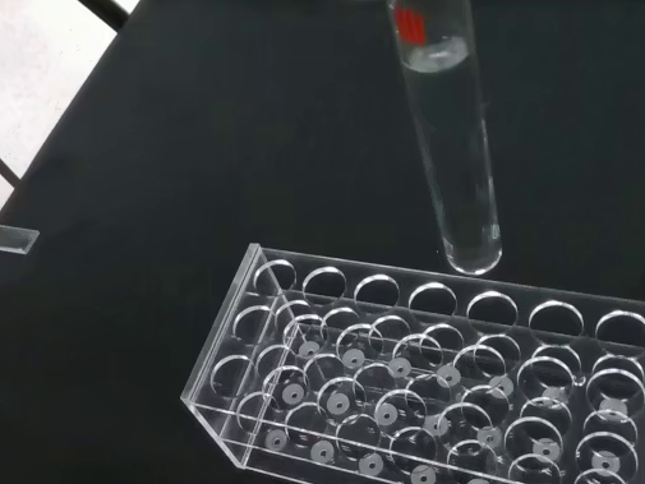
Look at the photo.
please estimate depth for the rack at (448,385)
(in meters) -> about 0.36 meters
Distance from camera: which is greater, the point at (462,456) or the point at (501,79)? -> the point at (501,79)
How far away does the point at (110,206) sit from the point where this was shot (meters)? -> about 0.50 meters
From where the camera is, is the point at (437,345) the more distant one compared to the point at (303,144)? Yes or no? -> no
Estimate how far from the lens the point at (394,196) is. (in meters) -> about 0.45 meters
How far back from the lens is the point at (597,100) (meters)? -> about 0.45 meters
